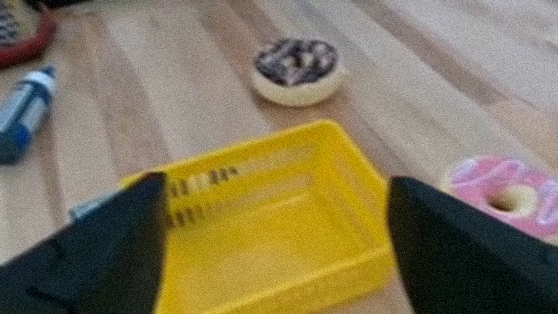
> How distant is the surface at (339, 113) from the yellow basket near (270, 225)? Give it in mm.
139 mm
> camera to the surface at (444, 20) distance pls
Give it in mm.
589 mm
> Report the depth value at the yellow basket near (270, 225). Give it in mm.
381 mm
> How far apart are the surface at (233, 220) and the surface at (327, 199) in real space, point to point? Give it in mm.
69 mm
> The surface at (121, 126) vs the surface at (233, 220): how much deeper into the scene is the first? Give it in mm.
82 mm
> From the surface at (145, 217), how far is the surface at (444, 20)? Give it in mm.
566 mm
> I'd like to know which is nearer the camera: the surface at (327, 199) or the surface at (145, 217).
The surface at (145, 217)
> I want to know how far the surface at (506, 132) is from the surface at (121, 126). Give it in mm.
328 mm
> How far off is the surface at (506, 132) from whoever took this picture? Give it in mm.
452 mm
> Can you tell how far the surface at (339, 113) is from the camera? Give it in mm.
472 mm
